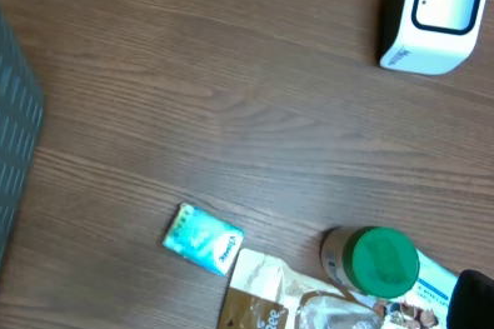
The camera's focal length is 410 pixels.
The mint-green packet at (203,238): how wide? No need to be exact. -> 5cm.
Quick check: the green lid at (382,258) wider than 5cm? True or false? -> True.
The mint-green packet at (203,238), length end to end? No need to be exact. -> 7cm.
